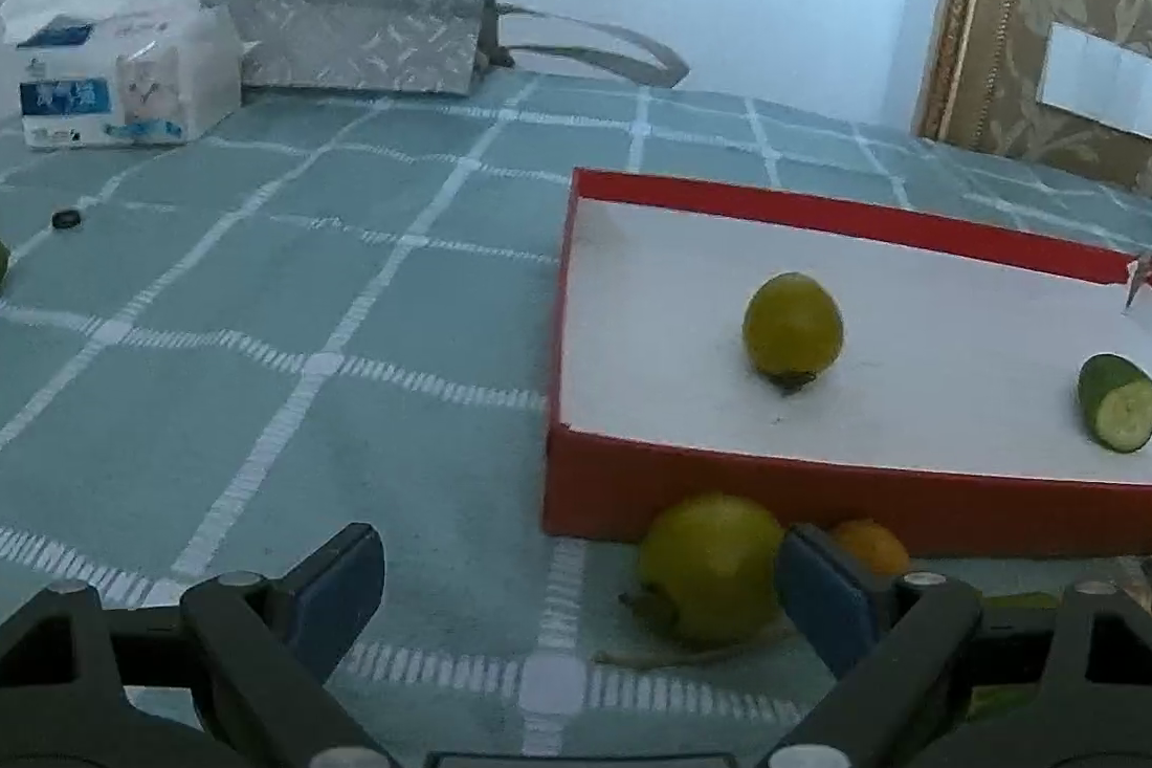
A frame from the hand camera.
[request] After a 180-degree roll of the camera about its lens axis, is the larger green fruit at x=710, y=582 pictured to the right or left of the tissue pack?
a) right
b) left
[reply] b
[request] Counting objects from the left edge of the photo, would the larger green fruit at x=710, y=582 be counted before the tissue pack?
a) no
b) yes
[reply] a
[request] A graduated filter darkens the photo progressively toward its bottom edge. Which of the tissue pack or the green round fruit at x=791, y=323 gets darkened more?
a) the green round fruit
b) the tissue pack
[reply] a
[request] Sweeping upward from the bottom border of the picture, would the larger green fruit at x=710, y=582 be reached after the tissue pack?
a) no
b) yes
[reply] a
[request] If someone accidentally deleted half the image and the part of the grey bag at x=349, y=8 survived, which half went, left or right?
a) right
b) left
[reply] a
